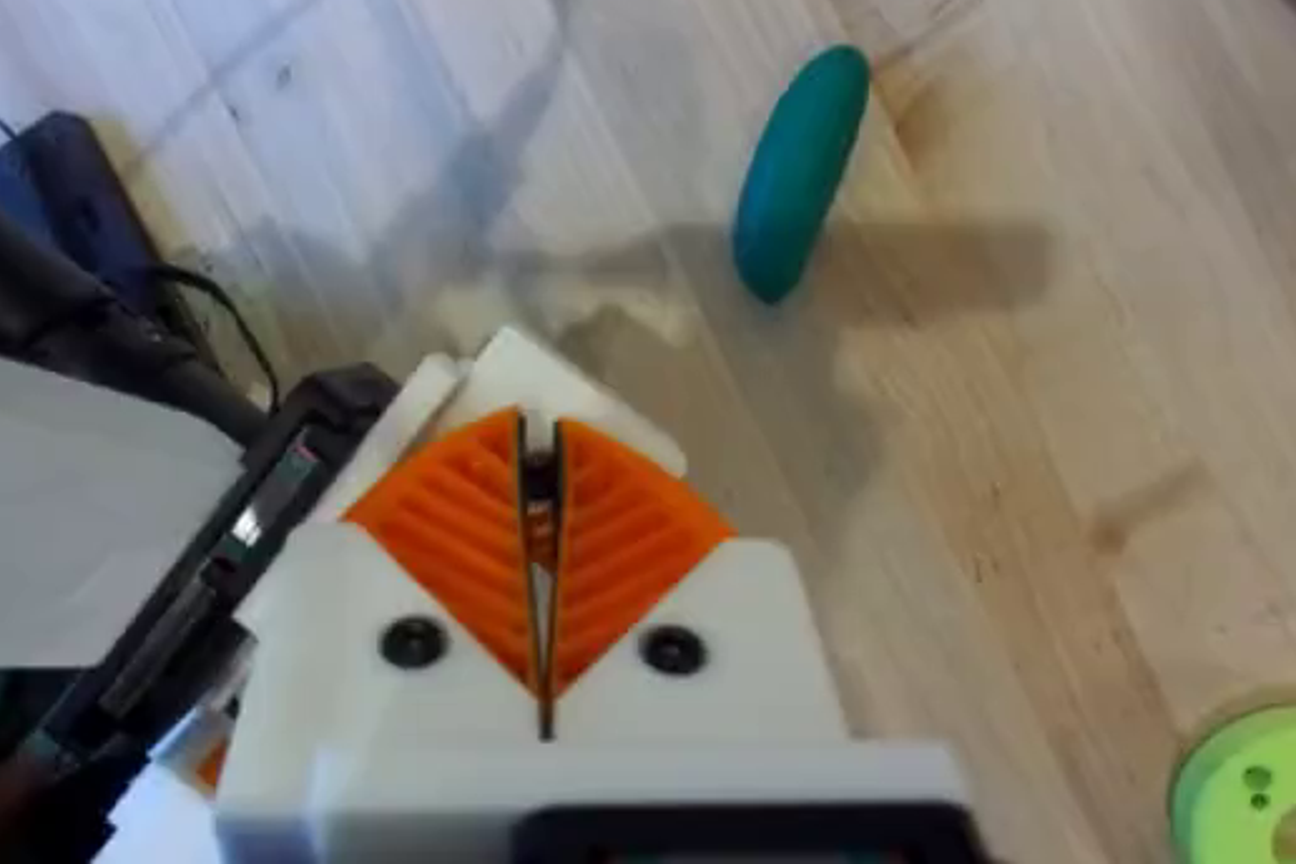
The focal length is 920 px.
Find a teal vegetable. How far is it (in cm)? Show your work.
Position in the image: (799, 174)
Opposite edges: (749, 291), (844, 42)
Apparent size = sqrt((844 - 749)^2 + (291 - 42)^2) = 267 px
True size ≈ 9.1 cm
Distance = focal length * true size / apparent size = 920 * 9.1 / 267 = 31.4 cm
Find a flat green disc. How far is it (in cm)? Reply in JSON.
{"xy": [1252, 777], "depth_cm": 33.6}
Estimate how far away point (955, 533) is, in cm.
35.5
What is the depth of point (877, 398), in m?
0.35
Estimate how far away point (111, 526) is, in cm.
17.4
